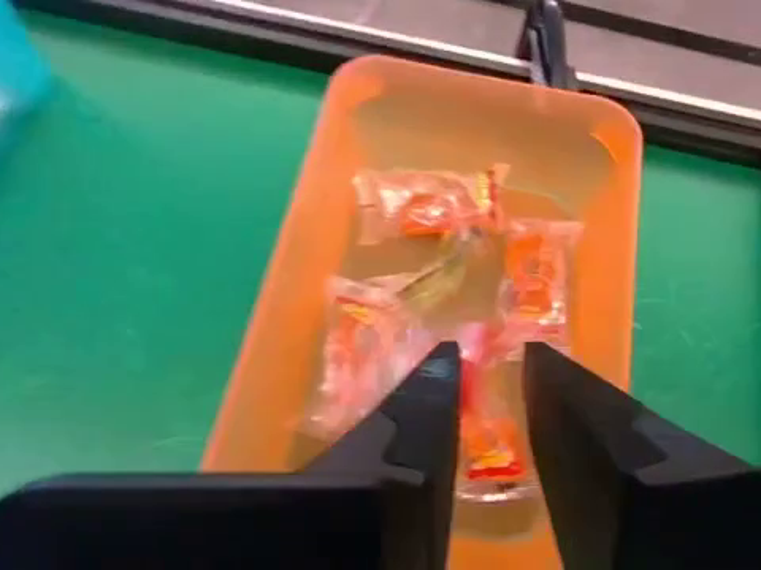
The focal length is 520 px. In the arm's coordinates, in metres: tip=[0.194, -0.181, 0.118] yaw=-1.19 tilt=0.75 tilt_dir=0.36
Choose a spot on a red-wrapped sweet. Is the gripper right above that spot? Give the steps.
Red-wrapped sweet: pixel (485, 425)
Spot straight below the gripper: (474, 434)
Gap right in the image ≈ 0.006 m
Gap up in the image ≈ 0.004 m
Image right, in the arm's axes = (cos(yaw), sin(yaw)) = (cos(-1.19), sin(-1.19)) = (0.372, -0.928)
Image up, in the arm's axes = (-sin(yaw), cos(yaw)) = (0.928, 0.372)
Move = gap right × image right + gap up × image up = 0.006 × (0.372, -0.928) + 0.004 × (0.928, 0.372) = (0.006, -0.004) m
Target = tip + move = (0.194, -0.181) + (0.006, -0.004) = (0.200, -0.185) m
Length of the move = √(0.006² + (-0.004)²) = 0.007 m
Lined up (within 0.02 m)? 0.007 < 0.02, so yes
